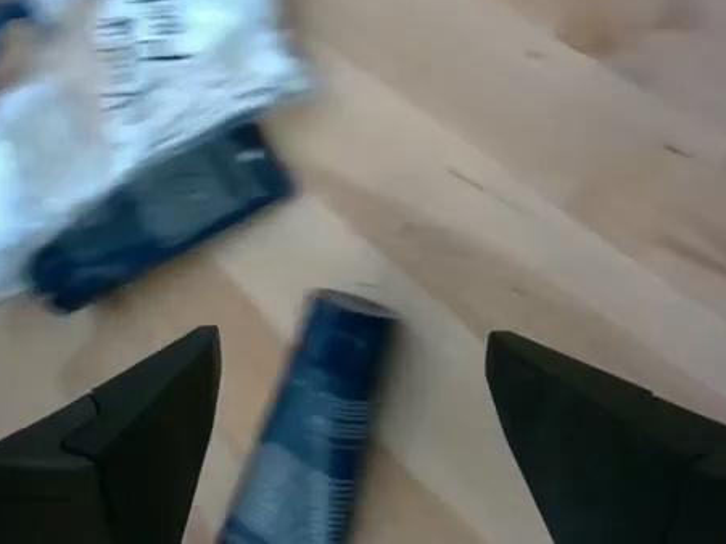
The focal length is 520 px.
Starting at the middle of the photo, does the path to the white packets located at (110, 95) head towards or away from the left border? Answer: towards
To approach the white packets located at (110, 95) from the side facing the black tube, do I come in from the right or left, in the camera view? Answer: right
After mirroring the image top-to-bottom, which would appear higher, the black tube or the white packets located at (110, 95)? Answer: the black tube
